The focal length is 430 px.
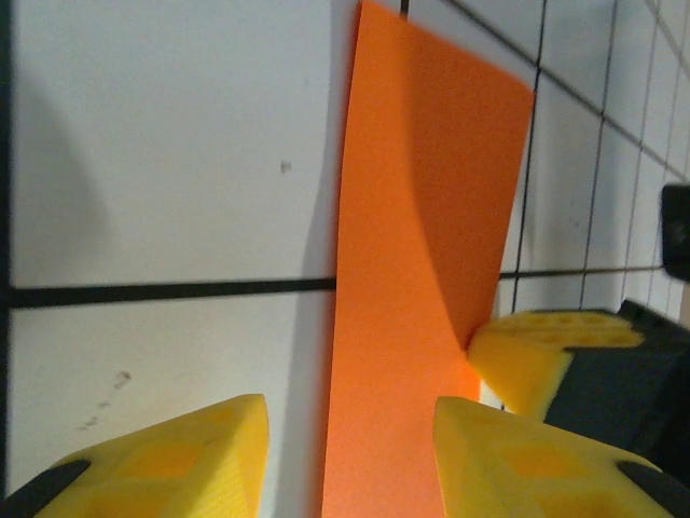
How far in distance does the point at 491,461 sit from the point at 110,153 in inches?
3.42

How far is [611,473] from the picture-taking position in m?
0.061

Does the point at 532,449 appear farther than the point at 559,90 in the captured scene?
No

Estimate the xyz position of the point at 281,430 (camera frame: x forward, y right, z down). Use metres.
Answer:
(0.119, -0.017, 0.047)

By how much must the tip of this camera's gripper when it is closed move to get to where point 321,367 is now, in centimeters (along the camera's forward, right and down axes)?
(3.3, -0.8, -0.3)

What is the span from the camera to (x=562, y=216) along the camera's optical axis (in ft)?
0.793

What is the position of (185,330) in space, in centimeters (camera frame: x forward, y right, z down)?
(9.7, -3.6, 1.6)

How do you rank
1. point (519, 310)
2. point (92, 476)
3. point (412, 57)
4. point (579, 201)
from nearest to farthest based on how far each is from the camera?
point (92, 476) < point (412, 57) < point (519, 310) < point (579, 201)

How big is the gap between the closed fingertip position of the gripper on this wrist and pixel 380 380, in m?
0.053

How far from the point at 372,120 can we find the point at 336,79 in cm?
1.7

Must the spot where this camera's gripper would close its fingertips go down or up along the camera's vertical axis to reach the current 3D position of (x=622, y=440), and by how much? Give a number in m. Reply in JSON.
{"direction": "down", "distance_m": 0.031}

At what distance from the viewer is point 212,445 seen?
70 mm

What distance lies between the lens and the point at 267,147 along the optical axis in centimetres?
10.6

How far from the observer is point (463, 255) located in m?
0.171

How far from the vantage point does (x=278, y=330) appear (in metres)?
0.114

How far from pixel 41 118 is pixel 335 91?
2.81 inches

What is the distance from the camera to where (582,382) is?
15.2 centimetres

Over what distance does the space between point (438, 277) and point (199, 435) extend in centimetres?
11.0

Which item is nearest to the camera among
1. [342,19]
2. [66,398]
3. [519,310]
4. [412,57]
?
[66,398]

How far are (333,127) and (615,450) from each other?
97 millimetres

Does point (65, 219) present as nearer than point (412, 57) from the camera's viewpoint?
Yes

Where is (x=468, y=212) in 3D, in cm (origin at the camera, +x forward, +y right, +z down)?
(17.1, 5.0, -2.0)

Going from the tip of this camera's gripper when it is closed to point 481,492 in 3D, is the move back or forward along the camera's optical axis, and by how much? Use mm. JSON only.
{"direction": "back", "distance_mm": 28}

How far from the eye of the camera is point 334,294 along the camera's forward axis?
0.127m

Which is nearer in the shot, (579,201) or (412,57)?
(412,57)

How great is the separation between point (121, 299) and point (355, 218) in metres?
0.068

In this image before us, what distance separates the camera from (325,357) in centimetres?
12.7
